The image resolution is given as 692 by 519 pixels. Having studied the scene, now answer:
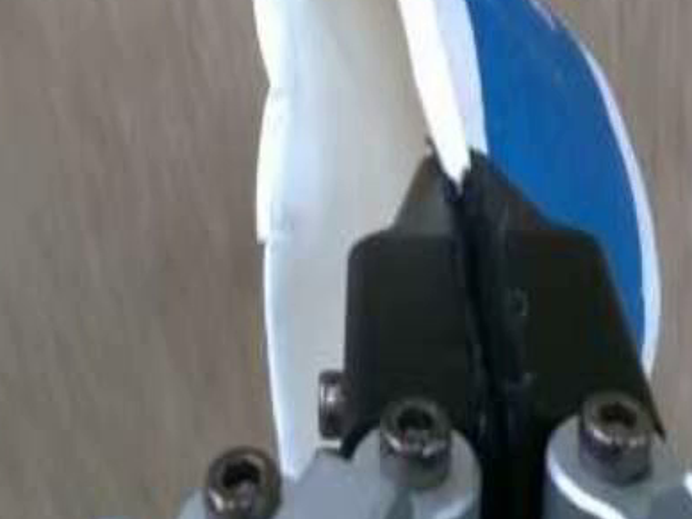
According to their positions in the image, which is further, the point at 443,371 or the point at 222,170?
the point at 222,170

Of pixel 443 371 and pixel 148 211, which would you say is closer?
pixel 443 371

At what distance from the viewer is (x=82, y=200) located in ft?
0.94

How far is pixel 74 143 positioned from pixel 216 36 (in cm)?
5.9

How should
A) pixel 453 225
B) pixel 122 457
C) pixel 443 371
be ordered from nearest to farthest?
pixel 443 371 → pixel 453 225 → pixel 122 457

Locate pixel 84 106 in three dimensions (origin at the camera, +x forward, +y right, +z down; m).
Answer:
(0.297, -0.089, -0.040)

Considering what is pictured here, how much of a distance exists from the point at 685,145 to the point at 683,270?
0.04 m

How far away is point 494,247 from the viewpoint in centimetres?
11.9

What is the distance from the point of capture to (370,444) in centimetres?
9.4

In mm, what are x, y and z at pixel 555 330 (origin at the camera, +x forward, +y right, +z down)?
(106, 26, 7)

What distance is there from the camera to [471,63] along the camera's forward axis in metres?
0.14

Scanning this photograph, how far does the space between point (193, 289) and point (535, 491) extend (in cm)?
19.6

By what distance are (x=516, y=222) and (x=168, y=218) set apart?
0.609 ft

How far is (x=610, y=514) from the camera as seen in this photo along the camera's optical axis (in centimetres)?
8.7

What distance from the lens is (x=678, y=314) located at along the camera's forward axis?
30.5 centimetres

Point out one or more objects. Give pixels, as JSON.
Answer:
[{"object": "flattened blue-white paper cup", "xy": [361, 41]}]

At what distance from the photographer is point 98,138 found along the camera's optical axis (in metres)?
0.29

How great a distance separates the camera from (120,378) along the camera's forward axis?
27.0 centimetres
